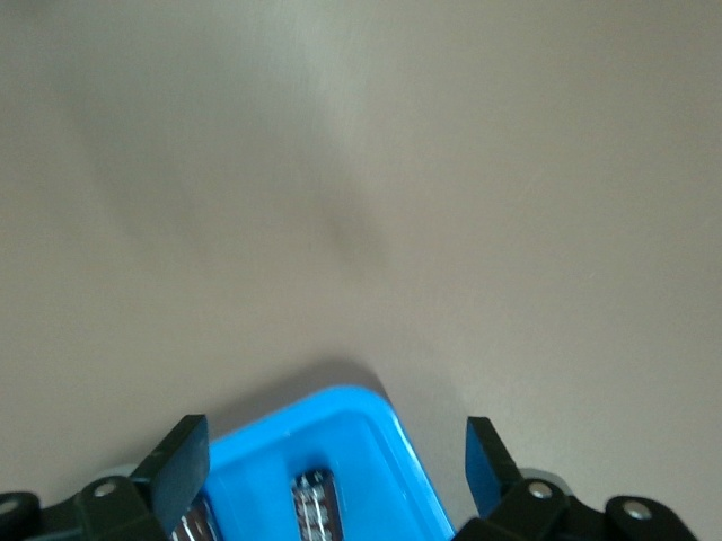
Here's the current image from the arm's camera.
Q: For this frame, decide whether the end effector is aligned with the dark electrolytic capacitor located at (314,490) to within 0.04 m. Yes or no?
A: No.
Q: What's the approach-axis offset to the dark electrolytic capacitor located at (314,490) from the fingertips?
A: 102 mm.
